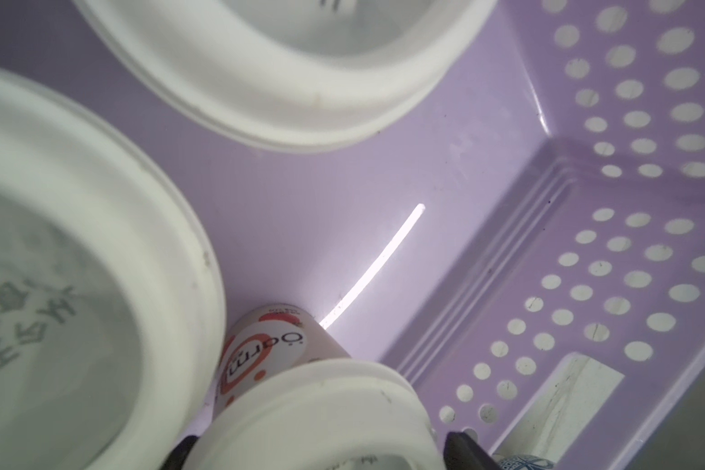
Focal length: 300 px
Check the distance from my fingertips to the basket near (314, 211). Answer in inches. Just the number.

3.2

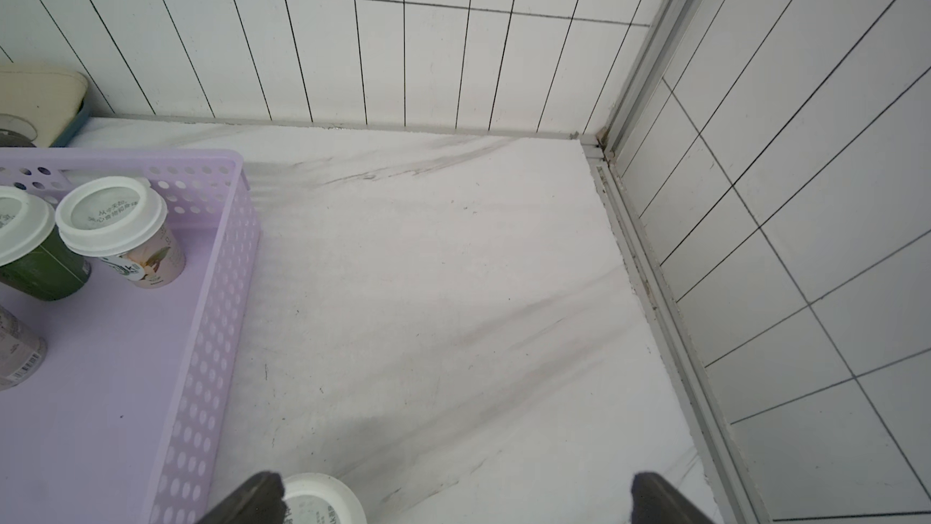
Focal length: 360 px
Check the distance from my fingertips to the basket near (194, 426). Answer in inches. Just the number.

9.4

